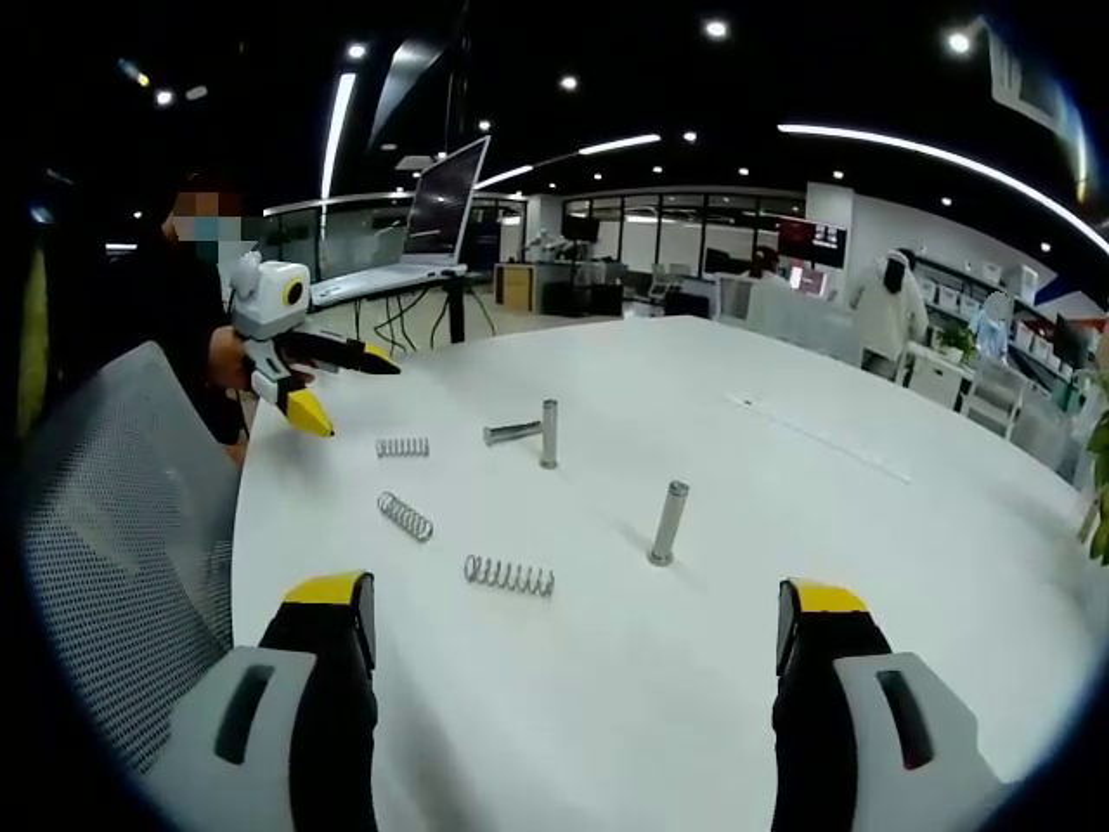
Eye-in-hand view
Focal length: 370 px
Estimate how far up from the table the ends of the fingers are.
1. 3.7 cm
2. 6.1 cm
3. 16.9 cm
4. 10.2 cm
2. 6.1 cm
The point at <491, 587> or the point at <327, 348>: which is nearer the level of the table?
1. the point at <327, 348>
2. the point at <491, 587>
2. the point at <491, 587>
